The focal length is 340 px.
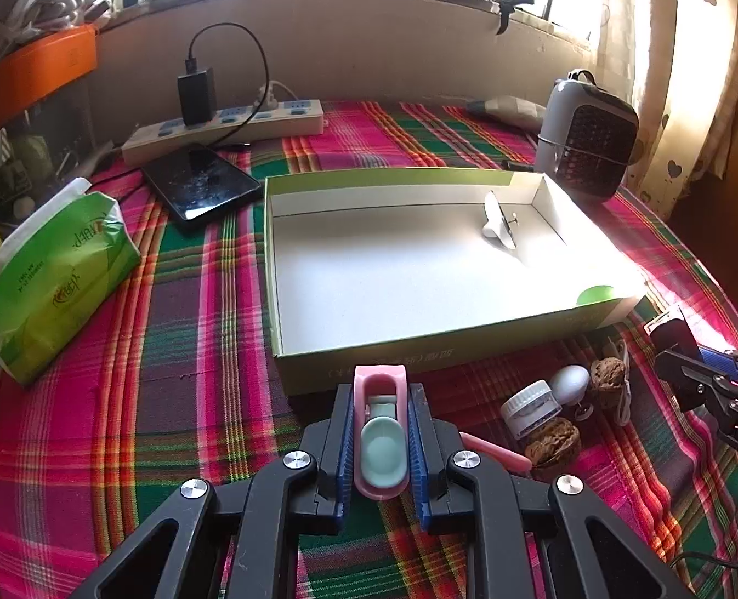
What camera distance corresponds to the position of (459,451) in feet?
0.263

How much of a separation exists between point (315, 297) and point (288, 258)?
38 millimetres

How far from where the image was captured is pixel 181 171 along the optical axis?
0.277 meters

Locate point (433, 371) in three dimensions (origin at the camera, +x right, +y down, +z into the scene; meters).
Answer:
(0.034, 0.037, 0.170)

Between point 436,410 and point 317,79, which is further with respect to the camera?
point 317,79

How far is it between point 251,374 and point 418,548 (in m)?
0.115

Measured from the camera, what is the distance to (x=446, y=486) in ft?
0.236

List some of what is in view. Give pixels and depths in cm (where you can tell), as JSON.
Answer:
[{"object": "green-rimmed cardboard box", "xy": [434, 344], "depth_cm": 14.7}, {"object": "tissue pack", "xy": [56, 275]}, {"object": "power strip", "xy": [226, 127], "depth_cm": 32.6}, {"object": "phone", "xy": [201, 185], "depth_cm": 26.0}]

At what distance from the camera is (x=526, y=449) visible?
0.437ft

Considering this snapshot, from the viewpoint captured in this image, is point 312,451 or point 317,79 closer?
point 312,451

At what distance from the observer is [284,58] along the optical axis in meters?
0.411

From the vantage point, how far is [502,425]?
15.2 cm

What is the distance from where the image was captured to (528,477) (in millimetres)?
133

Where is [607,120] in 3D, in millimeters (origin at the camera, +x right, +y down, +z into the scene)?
(238, -184, 241)

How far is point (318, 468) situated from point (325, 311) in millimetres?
118

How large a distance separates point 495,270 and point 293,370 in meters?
0.157

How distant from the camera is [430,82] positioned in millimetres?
495

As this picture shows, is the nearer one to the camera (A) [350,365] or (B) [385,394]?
(B) [385,394]
